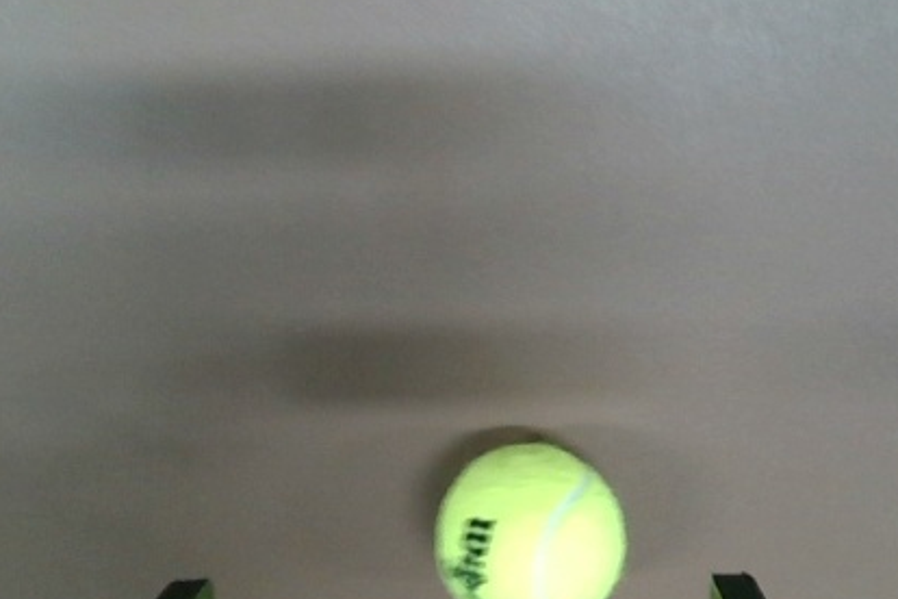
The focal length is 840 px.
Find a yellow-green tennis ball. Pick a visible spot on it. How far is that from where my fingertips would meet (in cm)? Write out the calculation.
Where the fingertips would meet: pixel (463, 593), depth: about 16.4 cm
Yellow-green tennis ball: pixel (530, 521), depth: about 28.4 cm
Forward = object depth - fingertip depth = 28.4 - 16.4 = 12.0 cm
Right of the fingertips: about 1.5 cm
Down from the fingertips: about 2.0 cm
Straight-line distance = sqrt(forward^2 + right^2 + down^2) = sqrt(12.0^2 + 1.5^2 + 2.0^2) = 12.3 cm
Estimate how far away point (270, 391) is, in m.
0.329
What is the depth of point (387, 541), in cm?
34.8
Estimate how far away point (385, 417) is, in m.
0.332
